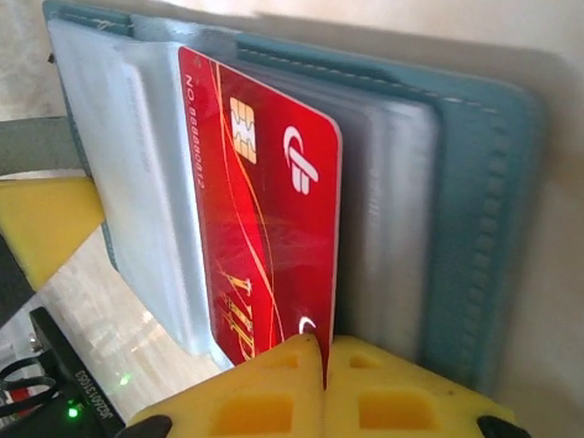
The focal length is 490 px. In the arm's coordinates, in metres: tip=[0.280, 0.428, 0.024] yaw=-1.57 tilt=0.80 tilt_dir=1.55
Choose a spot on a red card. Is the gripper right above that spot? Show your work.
Red card: at (264, 212)
Where the gripper would land: (367, 332)
Offset right in the image ≈ -0.020 m
Offset up in the image ≈ 0.025 m
Image right, in the arm's axes = (cos(yaw), sin(yaw)) = (cos(-1.57), sin(-1.57)) = (0.001, -1.000)
Image up, in the arm's axes = (-sin(yaw), cos(yaw)) = (1.000, 0.001)
Move = offset right × image right + offset up × image up = -0.020 × (0.001, -1.000) + 0.025 × (1.000, 0.001) = (0.025, 0.020) m
New position = tip + move = (0.280, 0.428) + (0.025, 0.020) = (0.305, 0.448) m
Distance to move = √(0.025² + 0.020²) = 0.032 m
Lined up (within 0.02 m)? 0.032 ≥ 0.02, so no
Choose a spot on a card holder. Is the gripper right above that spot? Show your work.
Card holder: at (485, 198)
Where the gripper would land: (367, 332)
Offset right in the image ≈ 0.022 m
Offset up in the image ≈ 0.041 m
Image right, in the arm's axes = (cos(yaw), sin(yaw)) = (cos(-1.57), sin(-1.57)) = (0.001, -1.000)
Image up, in the arm's axes = (-sin(yaw), cos(yaw)) = (1.000, 0.001)
Move = offset right × image right + offset up × image up = 0.022 × (0.001, -1.000) + 0.041 × (1.000, 0.001) = (0.041, -0.022) m
New position = tip + move = (0.280, 0.428) + (0.041, -0.022) = (0.321, 0.406) m
Distance to move = √(0.041² + (-0.022)²) = 0.047 m
Lined up (within 0.02 m)? 0.047 ≥ 0.02, so no
